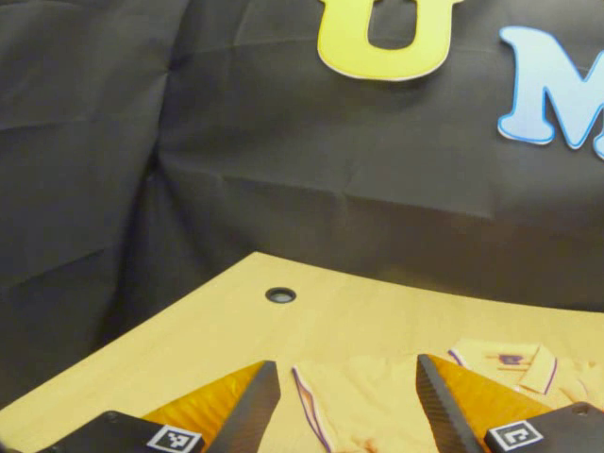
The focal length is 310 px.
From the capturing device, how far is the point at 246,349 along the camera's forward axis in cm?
40.8

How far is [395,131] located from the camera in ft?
1.801

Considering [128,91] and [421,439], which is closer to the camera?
[421,439]

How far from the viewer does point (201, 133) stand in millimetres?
756

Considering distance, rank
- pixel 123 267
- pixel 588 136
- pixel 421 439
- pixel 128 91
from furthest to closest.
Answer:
pixel 123 267 > pixel 128 91 > pixel 588 136 > pixel 421 439

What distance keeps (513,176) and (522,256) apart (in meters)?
0.189

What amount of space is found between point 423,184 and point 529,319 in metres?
0.390

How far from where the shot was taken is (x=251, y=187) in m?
0.725

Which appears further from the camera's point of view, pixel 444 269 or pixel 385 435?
pixel 444 269

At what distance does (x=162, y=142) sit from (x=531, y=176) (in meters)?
0.973

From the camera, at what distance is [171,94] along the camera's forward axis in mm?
781

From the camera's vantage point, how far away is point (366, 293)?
577 millimetres

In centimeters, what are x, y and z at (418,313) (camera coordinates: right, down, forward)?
(21.2, 18.6, 50.8)

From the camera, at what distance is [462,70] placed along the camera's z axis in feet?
1.497

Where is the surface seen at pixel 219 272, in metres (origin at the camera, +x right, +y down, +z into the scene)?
(-0.244, 0.150, 0.853)

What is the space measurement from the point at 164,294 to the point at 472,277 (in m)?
0.919

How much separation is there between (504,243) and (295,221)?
1.511 feet

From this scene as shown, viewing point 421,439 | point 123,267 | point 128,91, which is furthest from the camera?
point 123,267

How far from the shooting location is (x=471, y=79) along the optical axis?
45.5 cm

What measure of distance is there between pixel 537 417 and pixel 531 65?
656 mm

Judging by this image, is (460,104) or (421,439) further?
(460,104)

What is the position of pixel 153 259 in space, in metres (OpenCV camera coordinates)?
(-0.493, 0.119, 0.905)

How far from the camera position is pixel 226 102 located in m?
0.699
